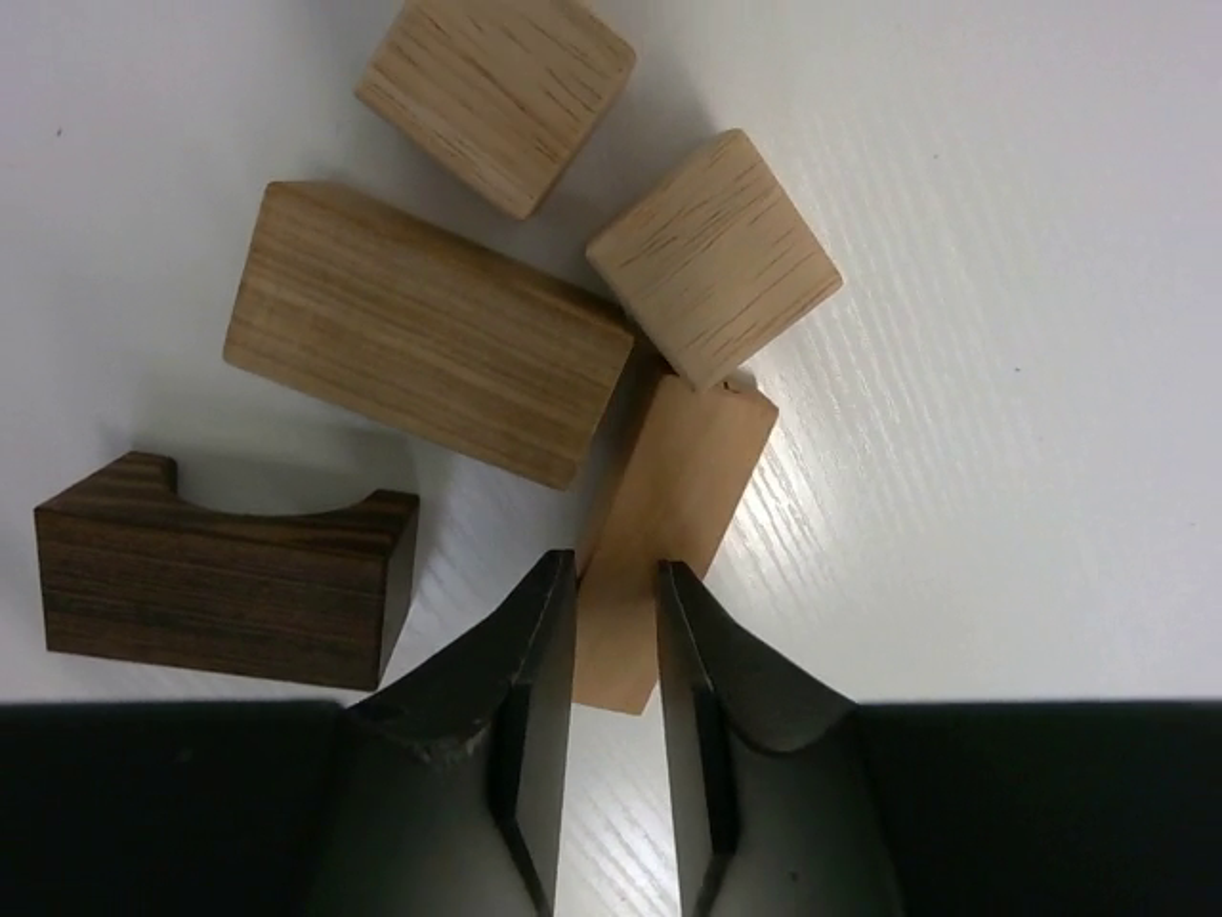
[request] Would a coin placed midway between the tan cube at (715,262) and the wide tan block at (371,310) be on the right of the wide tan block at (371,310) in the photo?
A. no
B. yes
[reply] B
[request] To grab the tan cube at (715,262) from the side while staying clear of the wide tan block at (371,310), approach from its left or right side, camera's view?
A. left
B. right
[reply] B
